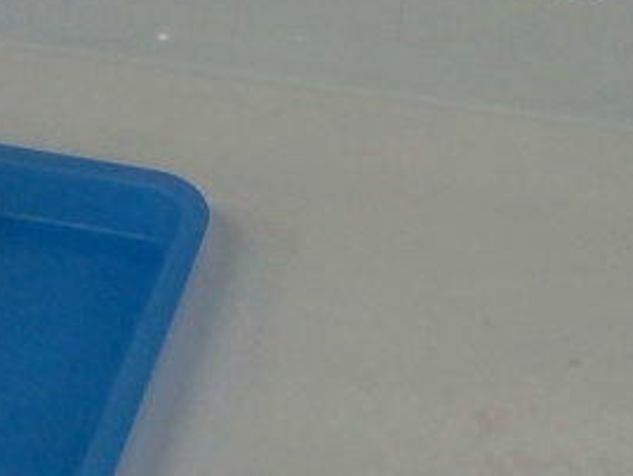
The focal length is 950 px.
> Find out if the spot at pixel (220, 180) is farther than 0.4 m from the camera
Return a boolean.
True
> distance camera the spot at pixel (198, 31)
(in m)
0.629
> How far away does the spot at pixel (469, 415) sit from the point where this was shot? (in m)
0.439
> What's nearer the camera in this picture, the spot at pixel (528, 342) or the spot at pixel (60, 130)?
spot at pixel (528, 342)
